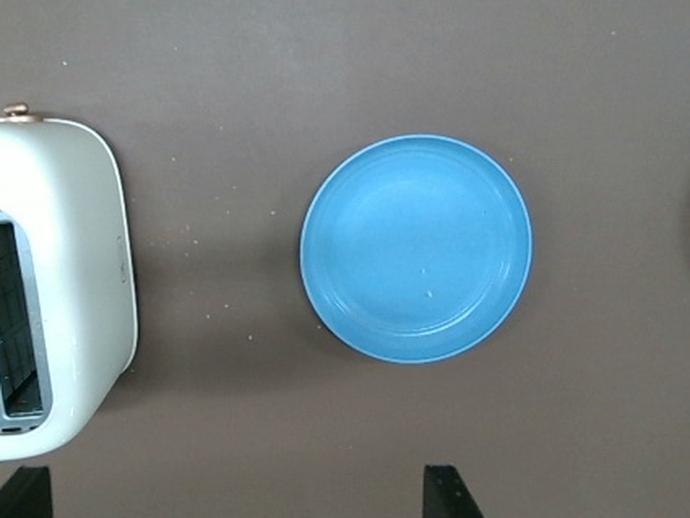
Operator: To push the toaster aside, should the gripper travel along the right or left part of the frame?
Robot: Left.
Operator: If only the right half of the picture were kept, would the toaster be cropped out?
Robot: Yes.
